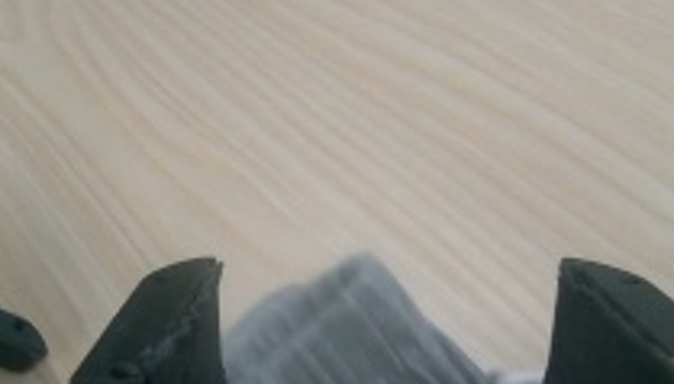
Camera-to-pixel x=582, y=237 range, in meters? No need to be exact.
~0.22 metres
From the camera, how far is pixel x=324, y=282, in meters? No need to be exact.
~0.22 metres
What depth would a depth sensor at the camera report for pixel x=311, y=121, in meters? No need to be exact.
~0.27 metres
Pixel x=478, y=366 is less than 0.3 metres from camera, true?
yes
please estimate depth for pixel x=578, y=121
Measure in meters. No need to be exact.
~0.25 metres
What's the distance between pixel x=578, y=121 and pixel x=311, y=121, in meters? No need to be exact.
~0.10 metres
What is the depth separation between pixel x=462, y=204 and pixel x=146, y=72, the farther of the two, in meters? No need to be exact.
~0.07 metres
